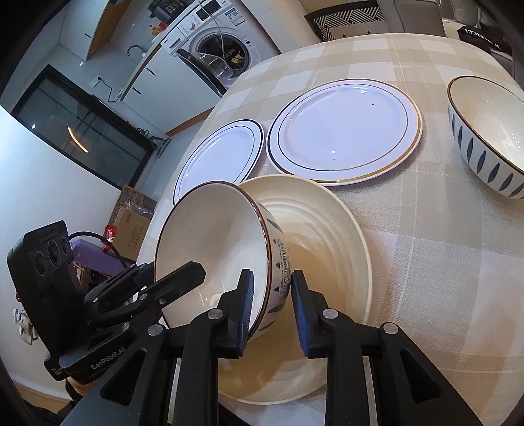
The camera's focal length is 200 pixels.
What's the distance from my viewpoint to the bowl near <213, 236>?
about 6.7 inches
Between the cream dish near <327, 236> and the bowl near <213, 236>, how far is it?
about 3.8 inches
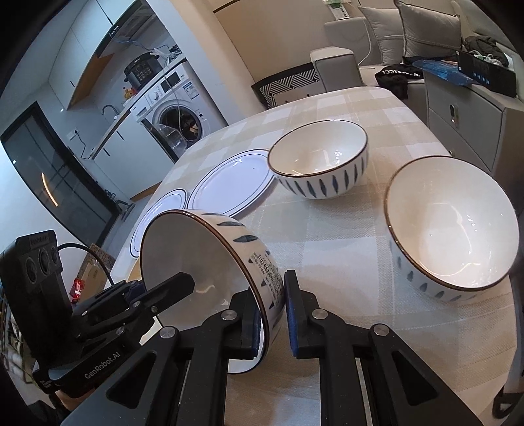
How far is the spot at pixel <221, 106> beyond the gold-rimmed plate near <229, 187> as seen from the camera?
about 28.4 inches
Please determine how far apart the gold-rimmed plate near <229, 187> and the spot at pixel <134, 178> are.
about 82.3 inches
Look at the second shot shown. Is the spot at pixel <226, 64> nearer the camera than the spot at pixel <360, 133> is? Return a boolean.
false
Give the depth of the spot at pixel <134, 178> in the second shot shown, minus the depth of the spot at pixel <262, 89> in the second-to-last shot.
57.0 inches
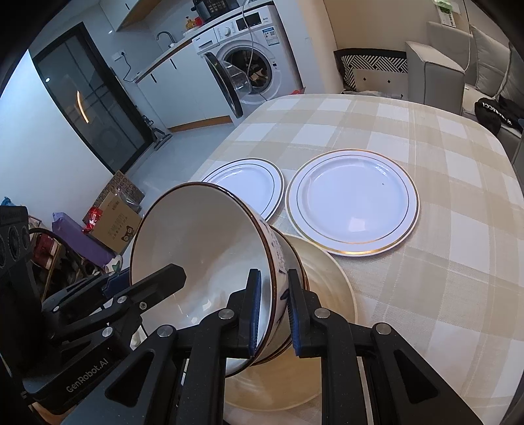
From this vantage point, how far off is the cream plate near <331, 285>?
about 7.4 inches
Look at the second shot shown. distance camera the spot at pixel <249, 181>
about 12.8 inches
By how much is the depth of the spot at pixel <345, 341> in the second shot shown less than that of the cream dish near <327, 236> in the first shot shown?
3.6 inches
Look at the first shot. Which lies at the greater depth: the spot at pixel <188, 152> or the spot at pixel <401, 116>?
the spot at pixel <188, 152>
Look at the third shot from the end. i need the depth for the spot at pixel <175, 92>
about 51.8 inches
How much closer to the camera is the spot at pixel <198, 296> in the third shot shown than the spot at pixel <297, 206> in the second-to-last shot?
3.9 inches
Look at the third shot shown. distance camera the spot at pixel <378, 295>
about 7.0 inches
